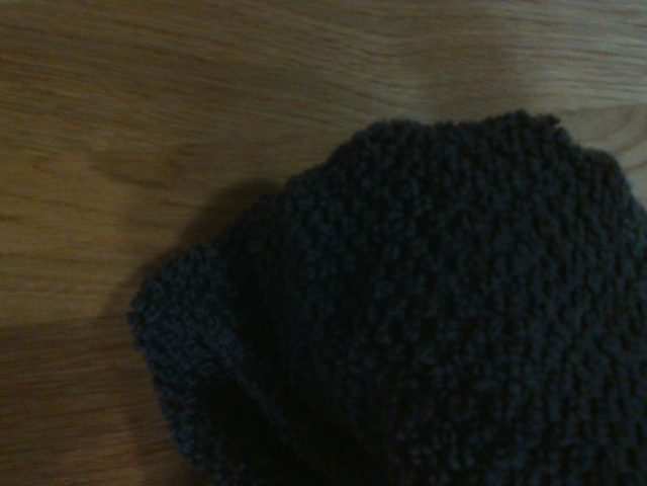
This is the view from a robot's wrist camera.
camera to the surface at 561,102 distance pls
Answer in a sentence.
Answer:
It's about 19.9 centimeters away.
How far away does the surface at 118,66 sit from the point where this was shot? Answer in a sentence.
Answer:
The surface at 118,66 sits about 19.0 centimeters away.
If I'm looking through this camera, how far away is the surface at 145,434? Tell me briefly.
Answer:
Close to 17.6 centimeters.
